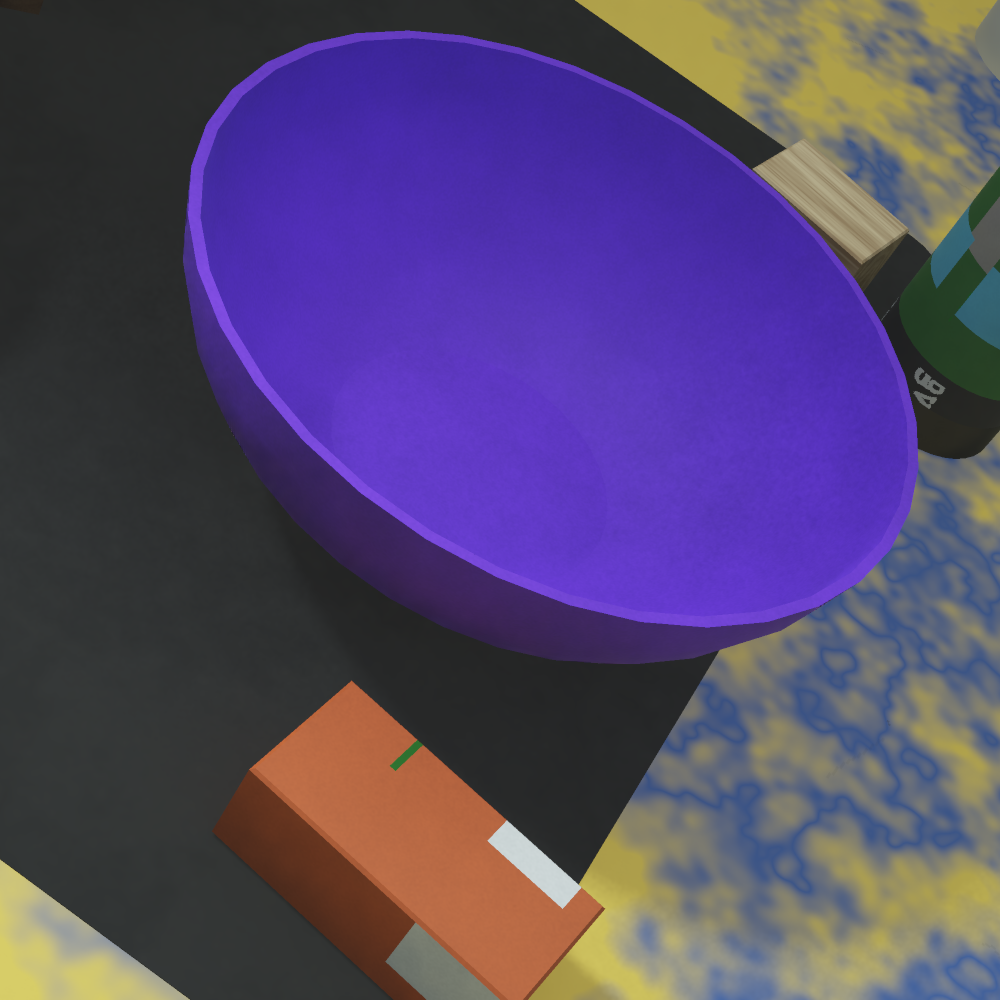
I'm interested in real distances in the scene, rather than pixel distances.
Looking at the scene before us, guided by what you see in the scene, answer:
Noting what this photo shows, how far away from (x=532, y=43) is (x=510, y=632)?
303 millimetres

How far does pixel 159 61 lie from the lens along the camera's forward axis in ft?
2.071

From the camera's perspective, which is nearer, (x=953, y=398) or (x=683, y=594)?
(x=683, y=594)

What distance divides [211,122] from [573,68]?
0.407 ft

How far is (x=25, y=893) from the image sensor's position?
440 millimetres

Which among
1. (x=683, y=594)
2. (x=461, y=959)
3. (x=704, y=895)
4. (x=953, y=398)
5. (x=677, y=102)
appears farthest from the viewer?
(x=677, y=102)

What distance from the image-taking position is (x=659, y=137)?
0.602 m

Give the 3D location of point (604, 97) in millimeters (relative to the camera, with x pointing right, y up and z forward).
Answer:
(29, 113, 598)

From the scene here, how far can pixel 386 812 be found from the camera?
45.6 centimetres

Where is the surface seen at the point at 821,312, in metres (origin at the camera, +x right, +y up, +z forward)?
(0.089, 0.052, 0.590)

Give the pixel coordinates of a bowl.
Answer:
(539, 351)

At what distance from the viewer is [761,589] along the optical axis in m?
0.544

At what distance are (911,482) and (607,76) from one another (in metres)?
0.243

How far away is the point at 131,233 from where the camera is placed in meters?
0.579

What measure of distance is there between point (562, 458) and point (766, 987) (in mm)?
158

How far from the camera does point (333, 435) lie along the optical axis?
556 mm

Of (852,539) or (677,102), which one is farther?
(677,102)

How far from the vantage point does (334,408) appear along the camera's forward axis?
0.562 metres
